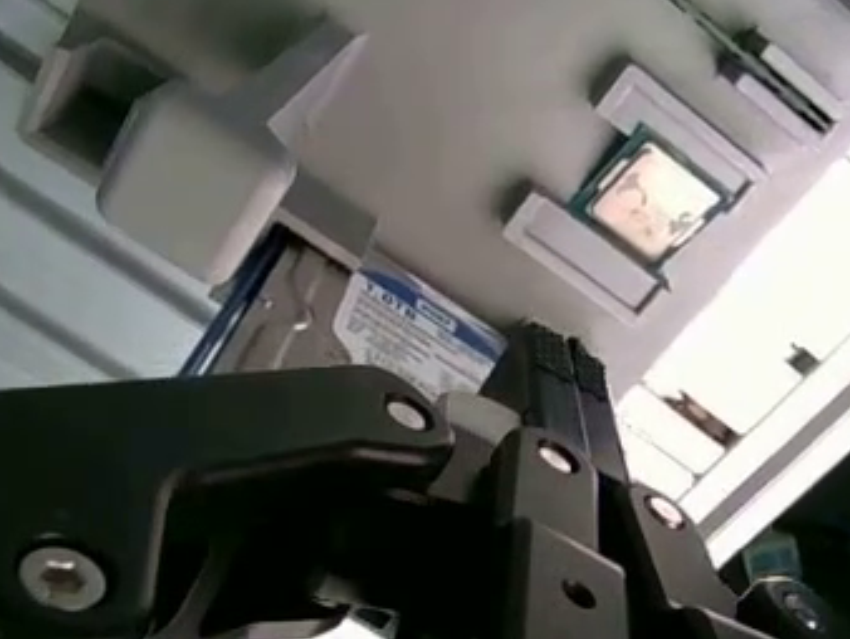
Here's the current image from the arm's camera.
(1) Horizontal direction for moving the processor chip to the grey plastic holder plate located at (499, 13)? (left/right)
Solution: left
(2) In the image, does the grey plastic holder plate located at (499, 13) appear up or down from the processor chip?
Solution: up
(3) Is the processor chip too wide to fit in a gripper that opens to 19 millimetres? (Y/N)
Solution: Y
